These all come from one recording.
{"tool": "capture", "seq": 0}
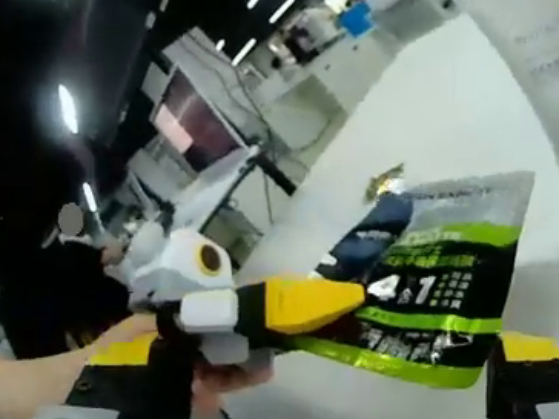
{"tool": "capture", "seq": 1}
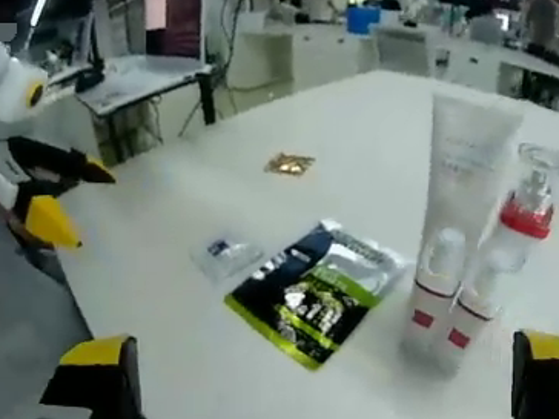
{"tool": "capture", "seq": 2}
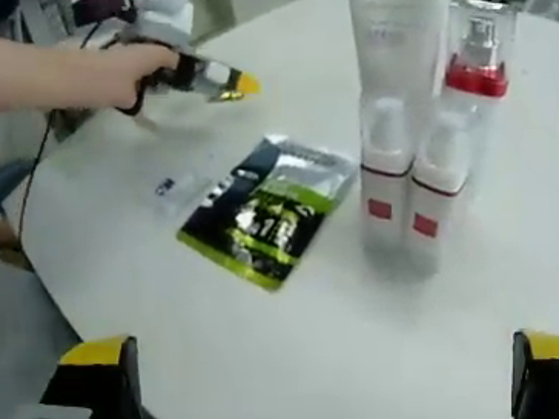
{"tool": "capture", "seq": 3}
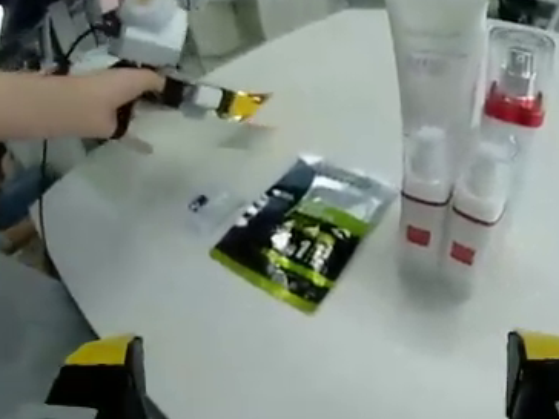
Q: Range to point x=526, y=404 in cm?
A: 5.5 centimetres
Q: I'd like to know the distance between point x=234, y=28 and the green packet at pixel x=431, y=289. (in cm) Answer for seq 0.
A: 547.5 centimetres
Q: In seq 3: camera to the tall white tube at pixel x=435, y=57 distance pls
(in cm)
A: 15.5 centimetres
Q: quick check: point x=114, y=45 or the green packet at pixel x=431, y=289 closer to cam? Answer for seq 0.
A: the green packet at pixel x=431, y=289
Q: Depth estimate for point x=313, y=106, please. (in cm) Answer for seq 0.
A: 360.3 centimetres
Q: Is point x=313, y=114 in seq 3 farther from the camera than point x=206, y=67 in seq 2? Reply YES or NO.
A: YES
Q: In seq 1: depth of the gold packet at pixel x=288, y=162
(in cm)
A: 53.4 centimetres
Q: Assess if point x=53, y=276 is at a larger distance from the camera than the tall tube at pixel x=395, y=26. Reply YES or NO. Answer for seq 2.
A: YES
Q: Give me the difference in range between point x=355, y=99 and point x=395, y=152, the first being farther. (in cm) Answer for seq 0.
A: 237.7 centimetres
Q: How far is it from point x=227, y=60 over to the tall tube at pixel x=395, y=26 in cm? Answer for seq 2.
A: 50.9 centimetres
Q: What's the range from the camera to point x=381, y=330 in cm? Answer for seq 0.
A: 13.1 centimetres
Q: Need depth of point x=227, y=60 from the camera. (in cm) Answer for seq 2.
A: 59.5 centimetres
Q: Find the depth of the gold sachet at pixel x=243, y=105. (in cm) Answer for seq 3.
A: 34.5 centimetres
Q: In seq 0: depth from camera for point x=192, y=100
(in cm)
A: 64.8 centimetres
